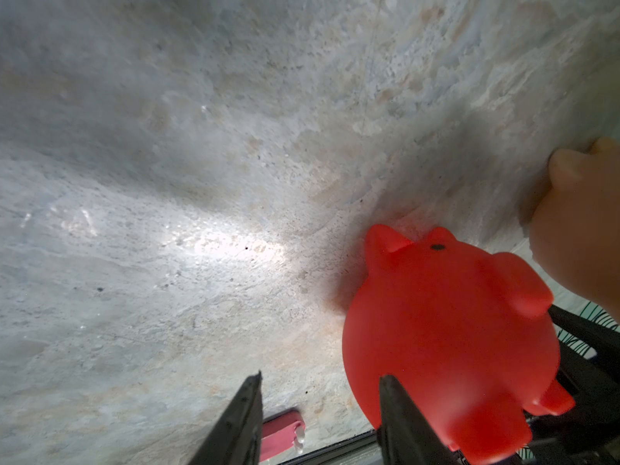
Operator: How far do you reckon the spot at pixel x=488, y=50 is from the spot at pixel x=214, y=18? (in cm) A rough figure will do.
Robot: 13
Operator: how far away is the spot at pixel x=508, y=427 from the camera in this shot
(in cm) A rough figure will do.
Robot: 10
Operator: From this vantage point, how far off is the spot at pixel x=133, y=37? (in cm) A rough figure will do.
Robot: 8
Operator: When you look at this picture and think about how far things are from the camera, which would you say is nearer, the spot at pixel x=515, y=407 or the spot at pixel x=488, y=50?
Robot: spot at pixel x=515, y=407
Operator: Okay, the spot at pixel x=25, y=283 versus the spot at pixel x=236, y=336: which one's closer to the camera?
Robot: spot at pixel x=25, y=283
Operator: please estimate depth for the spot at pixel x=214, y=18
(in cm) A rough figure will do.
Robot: 9
